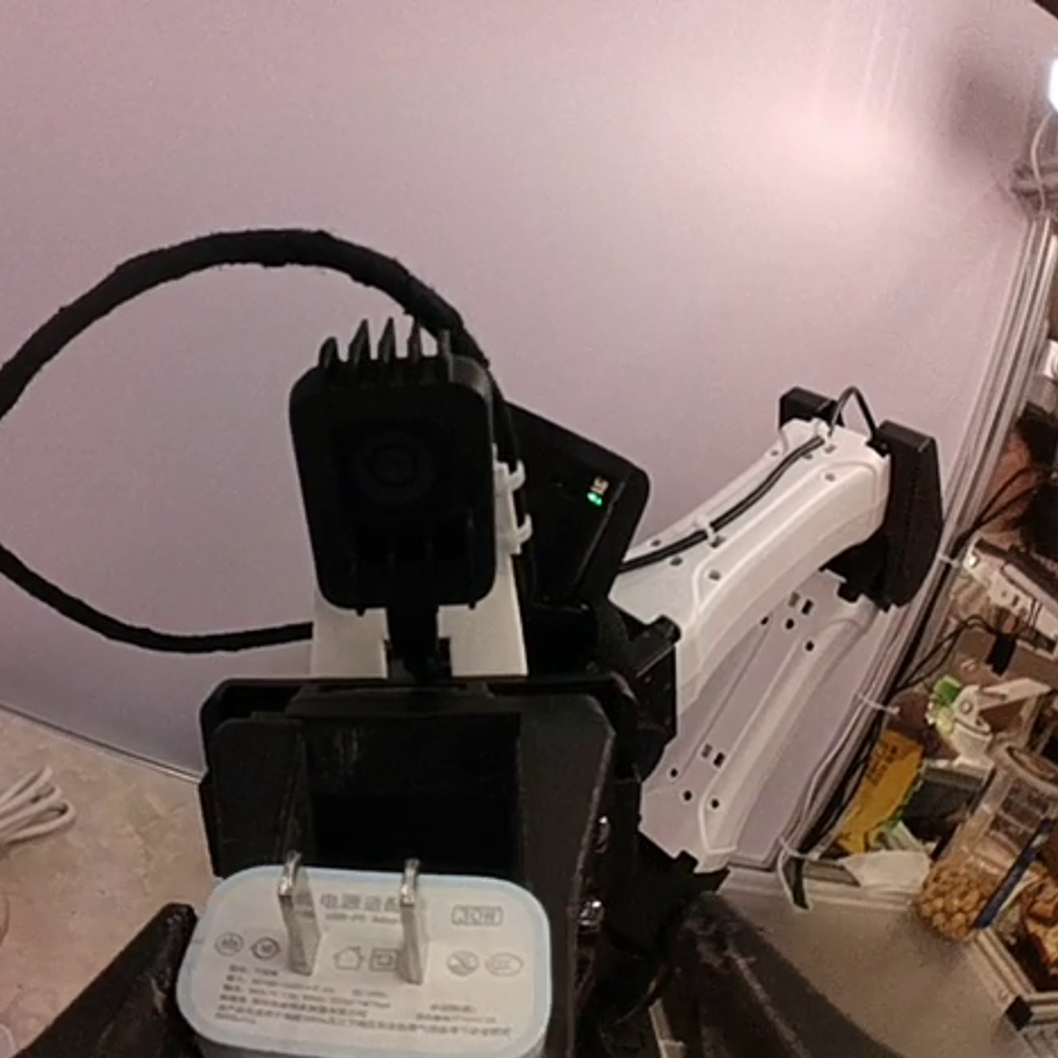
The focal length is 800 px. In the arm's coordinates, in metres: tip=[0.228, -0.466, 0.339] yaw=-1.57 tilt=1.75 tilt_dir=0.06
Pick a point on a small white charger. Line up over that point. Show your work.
Small white charger: pixel (356, 977)
Spot straight below the gripper: (441, 939)
Gap right in the image ≈ -0.012 m
Gap up in the image ≈ -0.015 m
Image right, in the arm's axes = (cos(yaw), sin(yaw)) = (cos(-1.57), sin(-1.57)) = (0.001, -1.000)
Image up, in the arm's axes = (-sin(yaw), cos(yaw)) = (1.000, 0.001)
Move = gap right * image right + gap up * image up = -0.012 * (0.001, -1.000) + (-0.015) * (1.000, 0.001) = (-0.015, 0.012) m
Target = tip + move = (0.228, -0.466) + (-0.015, 0.012) = (0.213, -0.454) m
Distance to move = sqrt((-0.015)^2 + 0.012^2) = 0.019 m
Already lined up (within 0.02 m)? 0.019 < 0.02, so yes
